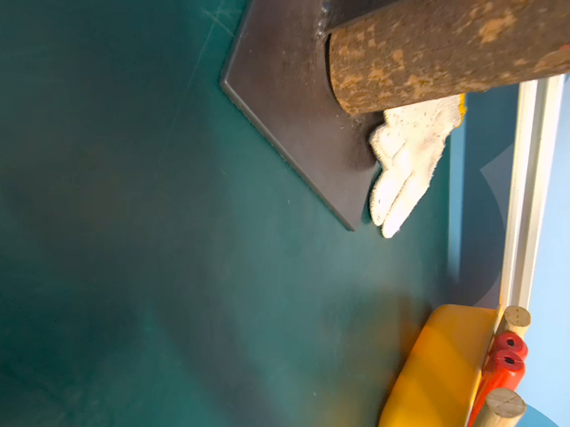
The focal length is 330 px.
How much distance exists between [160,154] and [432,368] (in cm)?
31.4

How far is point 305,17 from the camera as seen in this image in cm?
16.7

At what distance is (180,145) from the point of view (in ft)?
0.39

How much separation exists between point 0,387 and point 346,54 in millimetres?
187

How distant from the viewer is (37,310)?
8.2cm

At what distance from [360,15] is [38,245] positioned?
0.16m

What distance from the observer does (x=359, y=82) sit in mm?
181

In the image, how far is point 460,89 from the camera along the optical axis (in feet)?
0.56

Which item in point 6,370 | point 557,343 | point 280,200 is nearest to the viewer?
point 6,370

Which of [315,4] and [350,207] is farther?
[350,207]

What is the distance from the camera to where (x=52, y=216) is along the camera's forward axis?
0.09 metres

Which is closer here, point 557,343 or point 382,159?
point 382,159

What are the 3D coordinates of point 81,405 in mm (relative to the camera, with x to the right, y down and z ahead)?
(-66, 58, 92)

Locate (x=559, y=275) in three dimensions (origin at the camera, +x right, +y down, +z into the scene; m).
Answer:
(0.328, 0.073, 0.436)

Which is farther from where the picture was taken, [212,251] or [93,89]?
[212,251]

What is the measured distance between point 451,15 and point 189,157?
11.8cm

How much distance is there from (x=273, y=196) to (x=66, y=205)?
0.09m

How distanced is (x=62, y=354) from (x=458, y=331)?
36.7 centimetres

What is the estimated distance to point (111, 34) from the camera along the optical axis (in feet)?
0.32

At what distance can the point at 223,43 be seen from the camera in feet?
0.43

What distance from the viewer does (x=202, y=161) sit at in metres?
0.13

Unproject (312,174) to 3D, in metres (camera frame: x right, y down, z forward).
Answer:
(0.013, -0.018, 0.183)

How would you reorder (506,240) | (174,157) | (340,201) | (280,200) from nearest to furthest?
(174,157)
(280,200)
(340,201)
(506,240)
